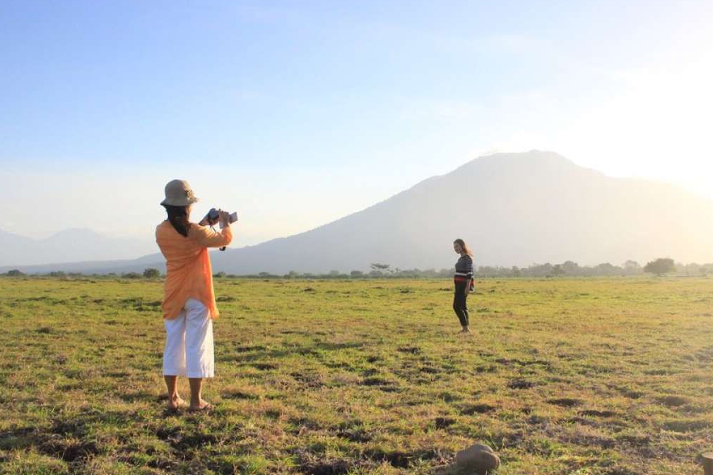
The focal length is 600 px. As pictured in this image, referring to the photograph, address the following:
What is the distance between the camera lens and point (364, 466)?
565 cm

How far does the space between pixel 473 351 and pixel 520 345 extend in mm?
1393

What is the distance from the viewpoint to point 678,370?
9.94 meters

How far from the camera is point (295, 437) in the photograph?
250 inches

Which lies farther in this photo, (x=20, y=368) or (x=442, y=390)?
(x=20, y=368)

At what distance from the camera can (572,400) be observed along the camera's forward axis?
794cm

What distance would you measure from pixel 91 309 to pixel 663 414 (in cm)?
1835

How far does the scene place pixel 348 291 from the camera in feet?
102

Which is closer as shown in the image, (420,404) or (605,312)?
(420,404)

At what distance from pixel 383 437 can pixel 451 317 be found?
12.0 m

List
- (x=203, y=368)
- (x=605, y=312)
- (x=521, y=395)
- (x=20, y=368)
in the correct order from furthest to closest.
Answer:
(x=605, y=312), (x=20, y=368), (x=521, y=395), (x=203, y=368)

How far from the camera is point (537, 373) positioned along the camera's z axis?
9671 mm

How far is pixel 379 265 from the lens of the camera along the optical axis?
7476cm

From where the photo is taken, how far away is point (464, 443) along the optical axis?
20.3 ft

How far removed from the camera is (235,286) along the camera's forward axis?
36.3m

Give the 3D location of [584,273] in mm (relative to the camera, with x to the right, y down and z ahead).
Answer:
(29019, 4607, 75117)

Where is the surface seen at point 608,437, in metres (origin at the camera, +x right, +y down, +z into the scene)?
(2.68, 2.14, 6.34)

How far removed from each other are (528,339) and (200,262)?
883cm

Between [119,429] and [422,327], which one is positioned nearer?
[119,429]

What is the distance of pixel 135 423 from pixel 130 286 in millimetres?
30658

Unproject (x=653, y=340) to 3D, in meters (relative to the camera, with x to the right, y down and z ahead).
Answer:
(6.63, 2.31, 13.21)

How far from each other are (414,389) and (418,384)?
403 mm

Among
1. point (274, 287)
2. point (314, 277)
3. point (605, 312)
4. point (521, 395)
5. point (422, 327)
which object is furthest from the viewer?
point (314, 277)
